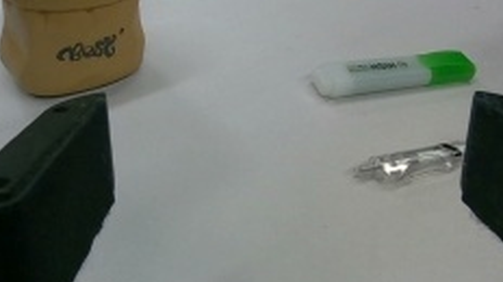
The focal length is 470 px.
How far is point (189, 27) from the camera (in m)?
0.351
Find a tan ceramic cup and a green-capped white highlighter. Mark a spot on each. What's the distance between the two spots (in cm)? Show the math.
Tan ceramic cup: at (74, 37), depth ~ 25.3 cm
Green-capped white highlighter: at (365, 77), depth ~ 30.6 cm
Gap across the image ~ 17.0 cm
Depth gap = 30.6 - 25.3 = 5.3 cm
Straight-line distance = sqrt(gap across the image**2 + depth gap**2) = sqrt(17.0**2 + 5.3**2) = 17.8 cm
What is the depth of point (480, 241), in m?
0.234
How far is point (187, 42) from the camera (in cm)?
33.5
